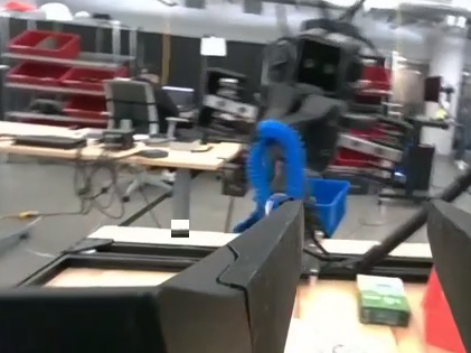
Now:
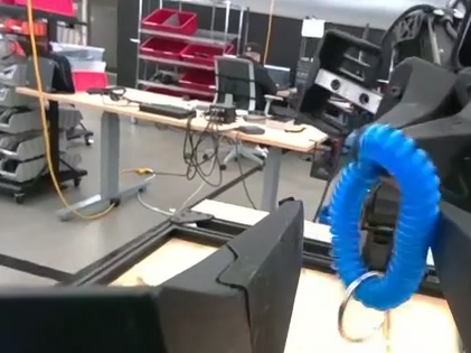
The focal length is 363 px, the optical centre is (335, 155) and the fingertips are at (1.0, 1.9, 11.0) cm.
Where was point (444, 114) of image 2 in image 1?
[293, 111]
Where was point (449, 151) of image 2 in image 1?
[302, 129]
